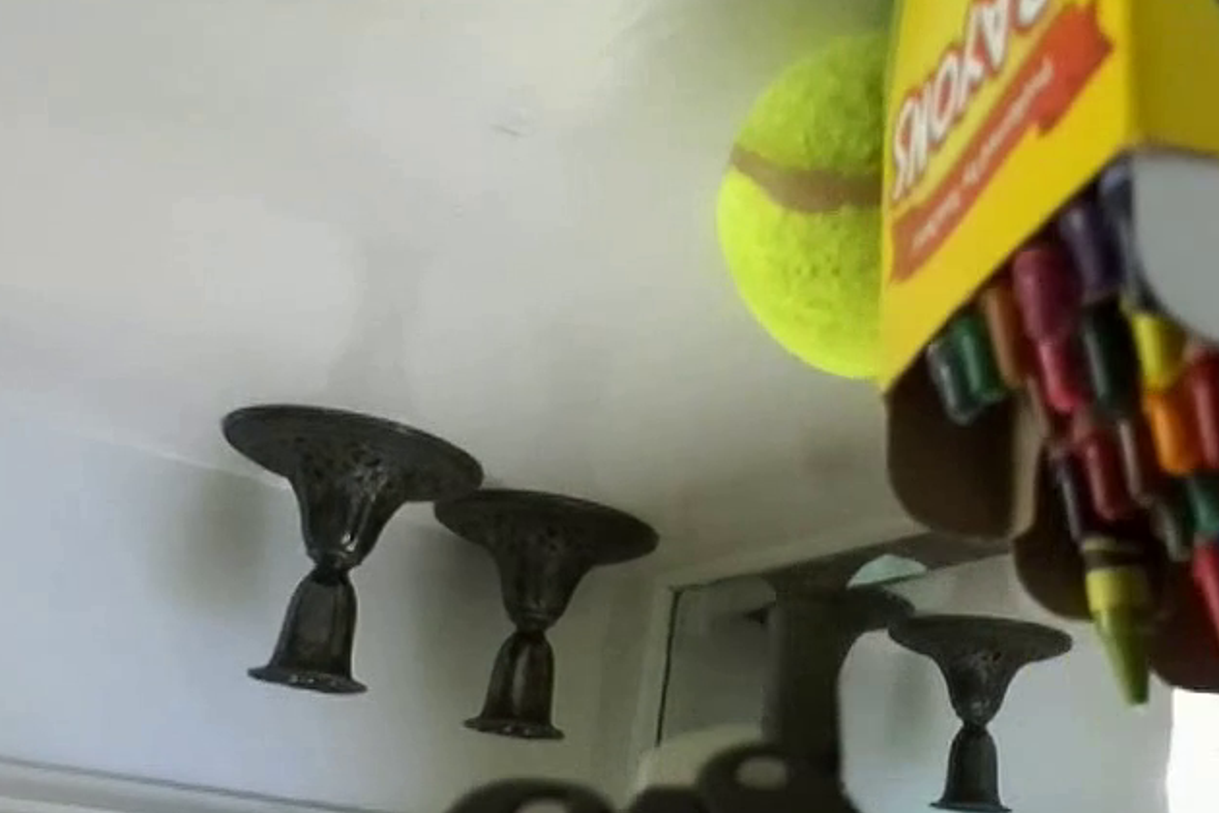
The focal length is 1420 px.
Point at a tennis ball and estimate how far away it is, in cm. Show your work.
Pixel: (796, 206)
Edges: (794, 355), (803, 59)
Size in the image = √((803 − 794)² + (355 − 59)²) = 296 px
Physical size ≈ 5.2 cm
Depth = focal length × physical size / size in the image = 1420 × 5.2 / 296 = 24.9 cm
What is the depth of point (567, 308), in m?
0.392
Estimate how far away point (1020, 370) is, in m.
0.146
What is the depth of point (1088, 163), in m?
0.125
